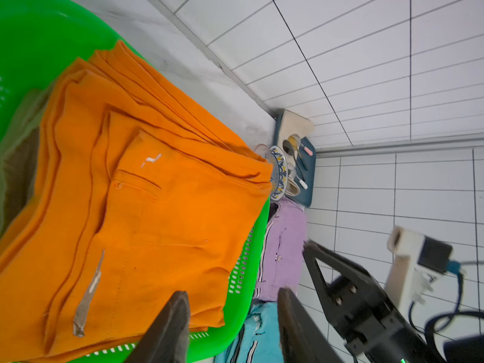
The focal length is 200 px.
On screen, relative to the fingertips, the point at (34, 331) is lower.
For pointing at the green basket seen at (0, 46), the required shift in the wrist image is up.
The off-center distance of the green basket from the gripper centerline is 0.16 meters left.
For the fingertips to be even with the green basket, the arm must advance 0.12 meters.
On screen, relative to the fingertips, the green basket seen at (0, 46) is higher.
